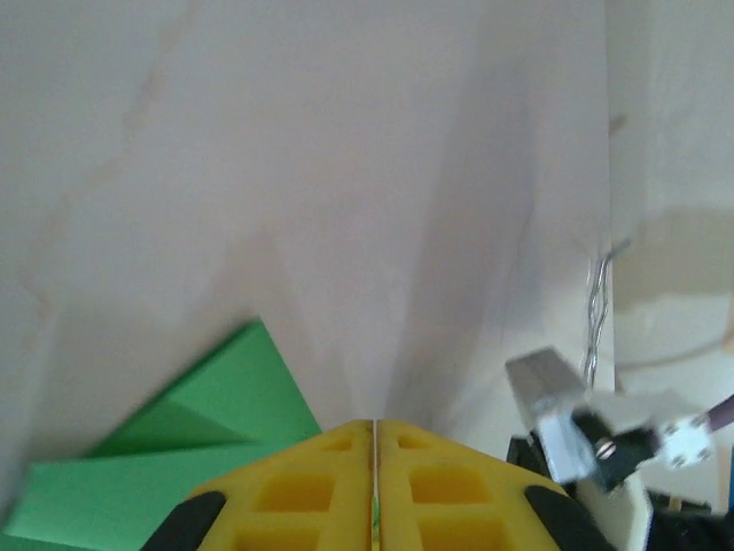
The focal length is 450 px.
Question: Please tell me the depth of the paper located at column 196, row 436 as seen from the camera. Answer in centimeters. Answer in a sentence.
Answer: The camera sees the paper located at column 196, row 436 at a depth of 14.0cm.

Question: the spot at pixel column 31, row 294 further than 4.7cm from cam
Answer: yes

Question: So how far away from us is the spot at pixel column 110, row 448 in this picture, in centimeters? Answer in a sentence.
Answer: The photo places the spot at pixel column 110, row 448 at a depth of 12.2cm.

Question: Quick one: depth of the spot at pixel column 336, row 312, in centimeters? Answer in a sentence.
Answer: The spot at pixel column 336, row 312 appears at a camera distance of 18.6cm.

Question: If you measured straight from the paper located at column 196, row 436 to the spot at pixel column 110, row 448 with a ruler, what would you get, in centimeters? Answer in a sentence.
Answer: The spot at pixel column 110, row 448 lies at a distance from the paper located at column 196, row 436 of about 2.5cm.

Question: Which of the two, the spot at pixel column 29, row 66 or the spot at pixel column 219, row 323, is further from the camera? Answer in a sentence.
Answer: Between the spot at pixel column 29, row 66 and the spot at pixel column 219, row 323, the object deeper in the scene is the spot at pixel column 219, row 323.

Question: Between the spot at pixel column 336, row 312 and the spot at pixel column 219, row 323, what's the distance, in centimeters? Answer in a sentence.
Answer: The estimated distance from the spot at pixel column 219, row 323 to the spot at pixel column 336, row 312 is 5.3cm.

